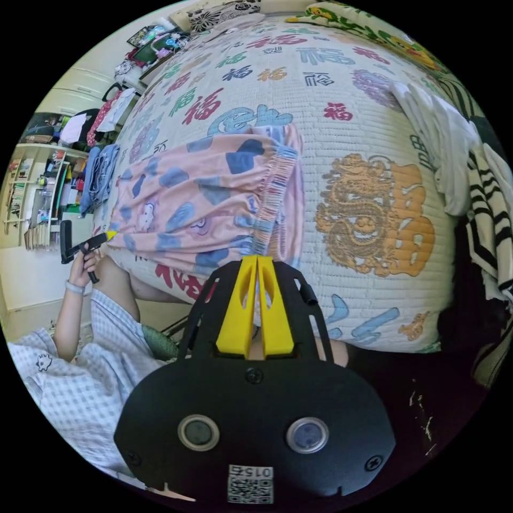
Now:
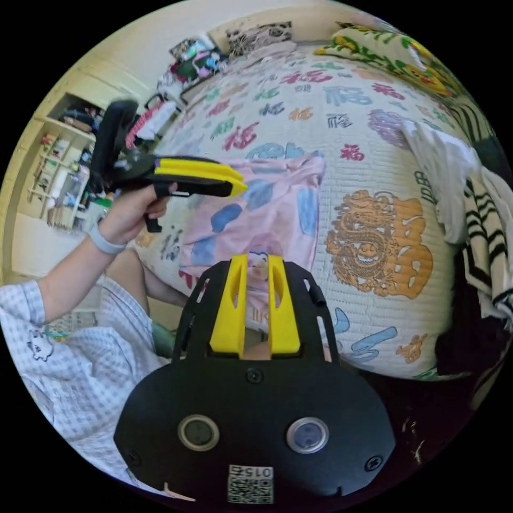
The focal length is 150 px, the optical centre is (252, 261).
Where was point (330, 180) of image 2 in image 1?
[314, 143]
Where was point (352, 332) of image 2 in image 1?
[352, 318]
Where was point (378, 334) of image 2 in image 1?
[379, 316]
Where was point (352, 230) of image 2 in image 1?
[346, 202]
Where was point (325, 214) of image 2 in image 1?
[312, 184]
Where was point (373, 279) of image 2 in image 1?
[373, 258]
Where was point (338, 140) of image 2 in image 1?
[319, 99]
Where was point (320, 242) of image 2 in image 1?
[309, 218]
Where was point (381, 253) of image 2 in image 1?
[380, 227]
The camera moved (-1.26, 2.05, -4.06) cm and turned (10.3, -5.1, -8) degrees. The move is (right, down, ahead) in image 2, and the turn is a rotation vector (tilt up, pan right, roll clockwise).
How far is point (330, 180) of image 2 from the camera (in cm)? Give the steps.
In image 1: (314, 143)
Lens distortion: too large to triangulate
Depth by eye ~ 23.6 cm
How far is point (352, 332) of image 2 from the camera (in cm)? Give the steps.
In image 1: (352, 318)
Lens distortion: too large to triangulate
Depth by eye ~ 18.7 cm
